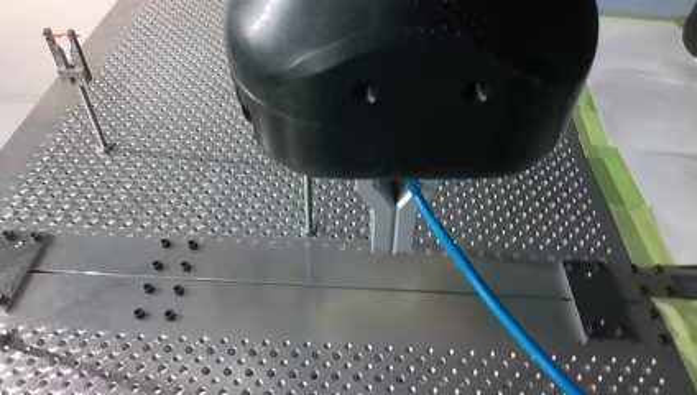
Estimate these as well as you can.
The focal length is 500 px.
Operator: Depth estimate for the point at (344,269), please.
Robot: About 549 mm.
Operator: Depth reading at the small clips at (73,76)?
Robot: About 567 mm.
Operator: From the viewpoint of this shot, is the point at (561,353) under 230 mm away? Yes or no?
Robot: No.
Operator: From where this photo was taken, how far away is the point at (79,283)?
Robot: About 521 mm.
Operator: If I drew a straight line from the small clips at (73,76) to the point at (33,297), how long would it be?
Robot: About 246 mm.
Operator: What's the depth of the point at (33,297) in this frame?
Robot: About 508 mm.
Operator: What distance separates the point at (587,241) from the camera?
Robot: About 592 mm.
